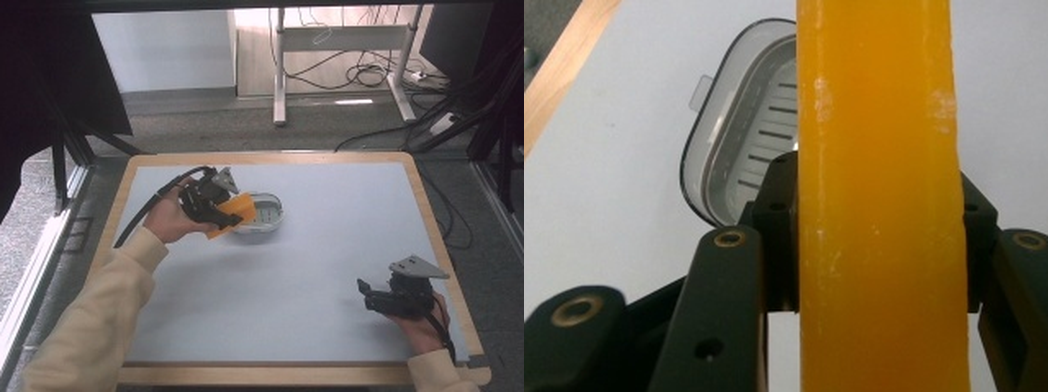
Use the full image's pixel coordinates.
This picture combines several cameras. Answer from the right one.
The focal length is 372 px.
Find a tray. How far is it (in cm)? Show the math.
Position in the image: (737, 132)
Opposite edges: (709, 221), (789, 20)
Apparent size = √((789 − 709)² + (221 − 20)²) = 216 px
Actual size ≈ 12.2 cm
Distance = focal length × actual size / apparent size = 372 × 12.2 / 216 = 21.0 cm
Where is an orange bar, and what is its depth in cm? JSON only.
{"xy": [879, 192], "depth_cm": 7.5}
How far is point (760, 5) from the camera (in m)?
0.28
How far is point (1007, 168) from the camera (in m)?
0.22
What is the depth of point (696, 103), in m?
0.19
